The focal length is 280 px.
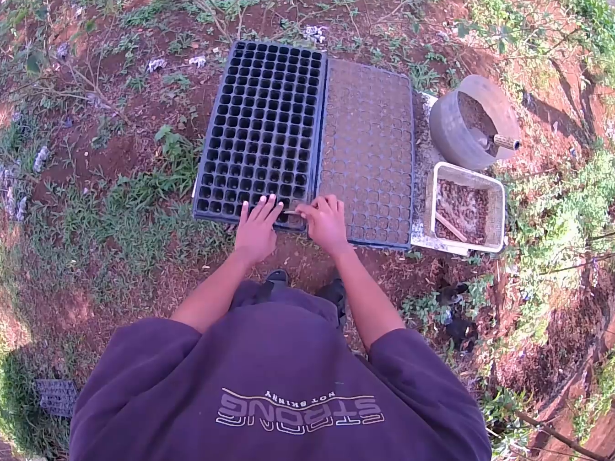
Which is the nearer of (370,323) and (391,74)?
(370,323)

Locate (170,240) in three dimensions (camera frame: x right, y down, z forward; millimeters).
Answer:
(-719, 58, 1355)

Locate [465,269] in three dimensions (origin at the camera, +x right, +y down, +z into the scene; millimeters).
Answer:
(922, 233, 1437)

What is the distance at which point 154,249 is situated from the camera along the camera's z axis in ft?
4.402

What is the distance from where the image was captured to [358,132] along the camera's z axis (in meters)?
0.703

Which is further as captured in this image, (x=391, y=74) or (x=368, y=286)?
(x=391, y=74)

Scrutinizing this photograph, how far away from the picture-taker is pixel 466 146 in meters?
0.623

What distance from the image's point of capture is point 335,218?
59.2 cm

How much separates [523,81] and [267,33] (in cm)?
242.1

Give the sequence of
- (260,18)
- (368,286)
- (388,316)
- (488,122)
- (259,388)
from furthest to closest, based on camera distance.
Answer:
(260,18) → (488,122) → (368,286) → (388,316) → (259,388)

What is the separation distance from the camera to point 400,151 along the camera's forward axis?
0.720 meters

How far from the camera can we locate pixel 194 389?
201 millimetres

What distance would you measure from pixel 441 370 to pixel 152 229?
146.1 centimetres

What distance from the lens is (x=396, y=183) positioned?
0.709 meters

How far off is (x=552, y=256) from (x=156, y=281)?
2.515 m

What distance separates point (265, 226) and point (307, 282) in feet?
2.809

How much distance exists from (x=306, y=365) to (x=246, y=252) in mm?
298

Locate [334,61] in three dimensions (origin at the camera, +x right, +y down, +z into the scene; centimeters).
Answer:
(8.5, -49.1, 71.0)

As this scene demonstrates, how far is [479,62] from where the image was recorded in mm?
1727

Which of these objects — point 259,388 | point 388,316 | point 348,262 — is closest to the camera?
point 259,388

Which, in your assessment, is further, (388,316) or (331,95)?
(331,95)

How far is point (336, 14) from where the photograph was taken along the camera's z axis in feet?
5.415

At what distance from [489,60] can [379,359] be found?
2633 millimetres
